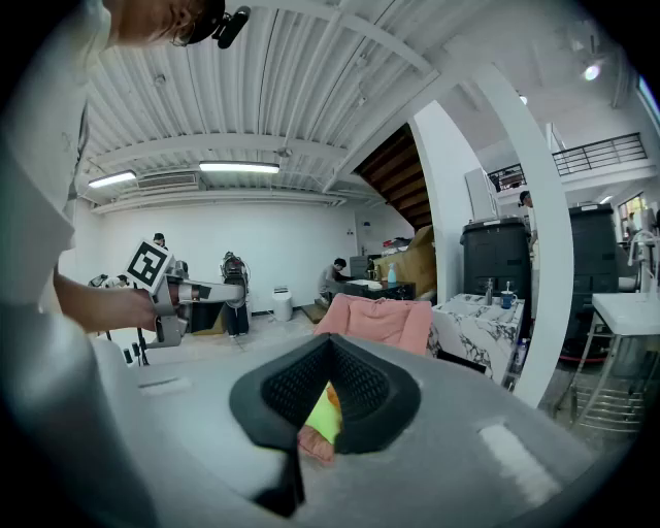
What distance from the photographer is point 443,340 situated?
63.2cm

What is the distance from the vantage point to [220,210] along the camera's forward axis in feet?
9.195

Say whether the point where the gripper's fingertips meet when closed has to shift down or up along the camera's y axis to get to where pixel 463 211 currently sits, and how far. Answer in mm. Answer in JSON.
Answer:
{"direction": "up", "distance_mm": 592}

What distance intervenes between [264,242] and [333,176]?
1923mm

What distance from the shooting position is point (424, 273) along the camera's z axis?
138.8 centimetres

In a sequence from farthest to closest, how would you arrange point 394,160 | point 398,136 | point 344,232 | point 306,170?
point 344,232 > point 306,170 > point 394,160 > point 398,136

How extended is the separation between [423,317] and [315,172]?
3.003m

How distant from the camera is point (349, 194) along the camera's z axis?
3.368 m

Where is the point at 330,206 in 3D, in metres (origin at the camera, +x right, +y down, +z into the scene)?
(0.063, -1.283, 3.823)

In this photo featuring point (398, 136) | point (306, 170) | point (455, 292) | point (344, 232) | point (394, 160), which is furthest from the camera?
point (344, 232)

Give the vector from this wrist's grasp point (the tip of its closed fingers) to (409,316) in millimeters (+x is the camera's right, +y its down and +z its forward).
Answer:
(428, 249, 613)

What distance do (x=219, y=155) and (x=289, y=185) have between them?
5.134ft

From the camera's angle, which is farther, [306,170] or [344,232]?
[344,232]

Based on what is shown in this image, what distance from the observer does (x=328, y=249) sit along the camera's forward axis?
374.4 centimetres

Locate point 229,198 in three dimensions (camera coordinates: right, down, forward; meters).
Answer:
(-2.004, -1.200, 2.750)

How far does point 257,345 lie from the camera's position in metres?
1.826

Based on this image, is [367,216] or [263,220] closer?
[263,220]

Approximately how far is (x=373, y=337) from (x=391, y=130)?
86.15 inches

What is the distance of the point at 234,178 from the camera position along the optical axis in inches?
105.20

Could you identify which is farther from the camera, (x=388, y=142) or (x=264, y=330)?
(x=264, y=330)

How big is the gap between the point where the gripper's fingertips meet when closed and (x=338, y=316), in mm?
904

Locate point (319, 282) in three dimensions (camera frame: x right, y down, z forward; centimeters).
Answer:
(-20.7, 57.4, 358.8)

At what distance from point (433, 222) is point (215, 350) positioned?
294.0 cm

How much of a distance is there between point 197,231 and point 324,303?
304.1cm

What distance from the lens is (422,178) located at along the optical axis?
216.1 centimetres

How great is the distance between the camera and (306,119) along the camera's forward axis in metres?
1.584

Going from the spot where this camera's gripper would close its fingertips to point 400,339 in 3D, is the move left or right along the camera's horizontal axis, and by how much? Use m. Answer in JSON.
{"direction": "right", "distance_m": 0.372}
